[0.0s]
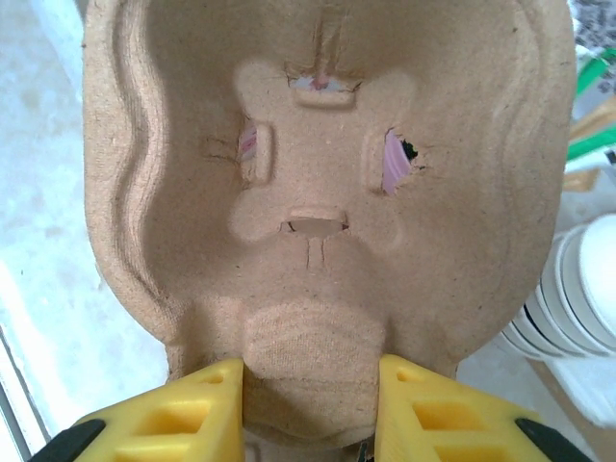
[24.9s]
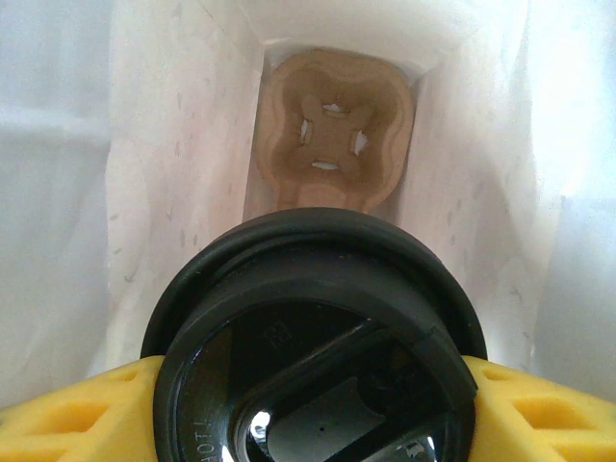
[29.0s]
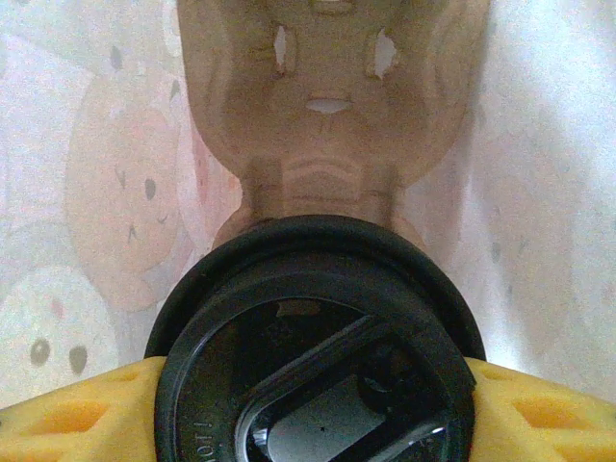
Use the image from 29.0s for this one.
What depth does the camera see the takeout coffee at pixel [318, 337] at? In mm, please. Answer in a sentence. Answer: From the lens, the takeout coffee at pixel [318, 337] is about 79 mm away.
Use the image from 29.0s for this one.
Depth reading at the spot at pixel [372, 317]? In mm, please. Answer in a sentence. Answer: From the look of it, the spot at pixel [372, 317] is 72 mm from the camera.
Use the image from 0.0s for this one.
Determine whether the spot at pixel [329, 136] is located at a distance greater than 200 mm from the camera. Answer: no
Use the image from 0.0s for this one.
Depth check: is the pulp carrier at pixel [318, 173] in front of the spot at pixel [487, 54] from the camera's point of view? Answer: no
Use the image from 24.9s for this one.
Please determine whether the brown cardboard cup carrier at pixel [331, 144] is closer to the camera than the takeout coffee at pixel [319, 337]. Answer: no
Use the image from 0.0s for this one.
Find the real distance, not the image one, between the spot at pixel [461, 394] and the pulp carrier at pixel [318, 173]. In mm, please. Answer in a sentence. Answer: The spot at pixel [461, 394] and the pulp carrier at pixel [318, 173] are 73 mm apart.
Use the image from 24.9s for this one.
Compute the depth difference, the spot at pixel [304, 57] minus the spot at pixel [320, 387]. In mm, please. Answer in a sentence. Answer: From the camera, the spot at pixel [304, 57] is more distant than the spot at pixel [320, 387] by 171 mm.
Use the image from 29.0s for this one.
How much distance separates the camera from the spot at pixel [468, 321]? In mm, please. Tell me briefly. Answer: The spot at pixel [468, 321] sits 93 mm from the camera.
